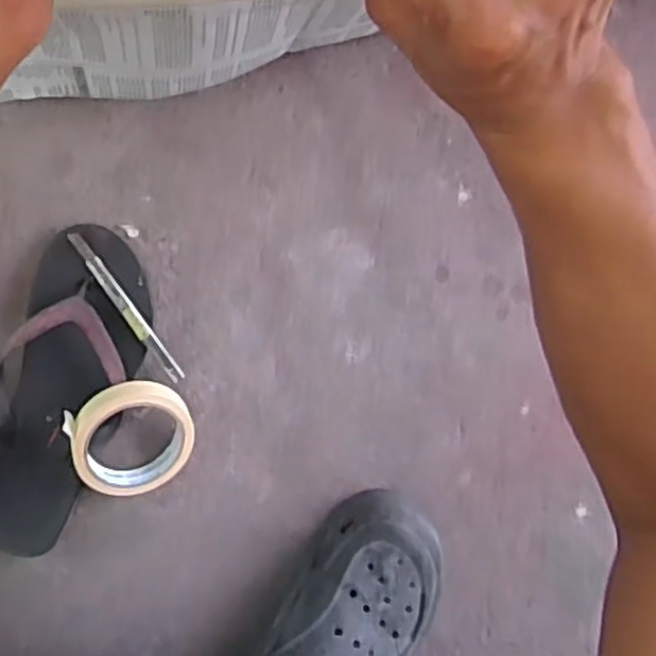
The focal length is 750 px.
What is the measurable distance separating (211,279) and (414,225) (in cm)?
18.1

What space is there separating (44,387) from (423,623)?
1.215 ft

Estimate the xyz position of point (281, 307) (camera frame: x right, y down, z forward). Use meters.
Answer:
(-0.040, -0.018, 0.646)

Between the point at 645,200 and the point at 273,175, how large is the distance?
0.370 metres

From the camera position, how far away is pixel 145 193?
1.986ft

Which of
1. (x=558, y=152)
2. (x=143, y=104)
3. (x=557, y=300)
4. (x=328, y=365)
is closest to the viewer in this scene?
(x=558, y=152)

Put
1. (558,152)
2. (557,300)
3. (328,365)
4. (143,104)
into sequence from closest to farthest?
(558,152)
(557,300)
(143,104)
(328,365)

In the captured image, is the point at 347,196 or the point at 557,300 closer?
the point at 557,300

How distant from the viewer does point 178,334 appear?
63.2 centimetres

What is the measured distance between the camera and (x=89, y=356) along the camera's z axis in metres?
0.601

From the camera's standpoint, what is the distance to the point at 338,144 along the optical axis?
63.3cm

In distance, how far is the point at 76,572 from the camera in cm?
64.2

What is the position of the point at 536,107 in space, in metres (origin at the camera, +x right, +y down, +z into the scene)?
(0.078, -0.083, 0.286)

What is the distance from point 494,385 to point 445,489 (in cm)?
10.1

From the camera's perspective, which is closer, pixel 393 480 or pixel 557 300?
pixel 557 300

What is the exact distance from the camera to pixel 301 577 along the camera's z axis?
66.3cm

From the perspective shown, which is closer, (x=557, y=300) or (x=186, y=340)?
(x=557, y=300)

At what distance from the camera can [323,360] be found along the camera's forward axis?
0.662m

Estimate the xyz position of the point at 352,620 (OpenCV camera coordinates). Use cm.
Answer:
(1.7, 23.0, 63.8)

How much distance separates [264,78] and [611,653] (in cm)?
46.7

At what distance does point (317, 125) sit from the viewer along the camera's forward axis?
0.627m

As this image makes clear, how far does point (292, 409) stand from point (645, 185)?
0.409 meters

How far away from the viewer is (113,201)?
0.601m
